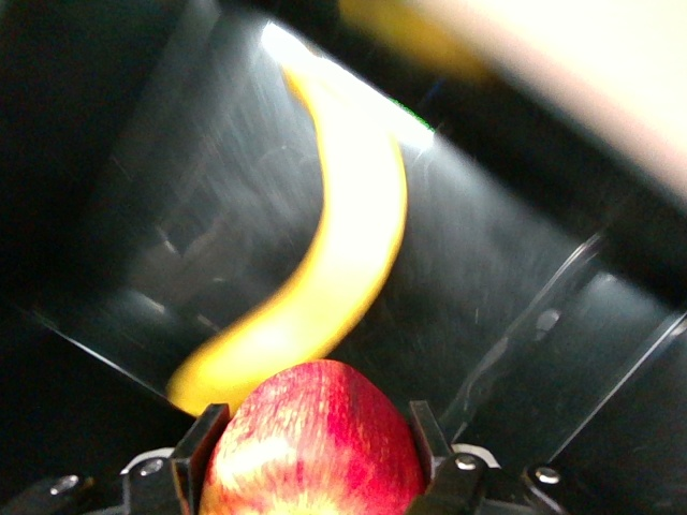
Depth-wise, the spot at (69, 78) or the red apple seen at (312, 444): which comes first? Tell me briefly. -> Pretty sure it's the red apple seen at (312, 444).
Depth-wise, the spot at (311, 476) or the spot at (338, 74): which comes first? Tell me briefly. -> Pretty sure it's the spot at (311, 476).
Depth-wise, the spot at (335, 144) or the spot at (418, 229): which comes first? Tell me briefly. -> Pretty sure it's the spot at (335, 144).
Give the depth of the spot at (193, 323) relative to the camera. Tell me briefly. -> About 24.0cm.
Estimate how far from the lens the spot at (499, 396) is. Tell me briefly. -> It's 24.2cm away.
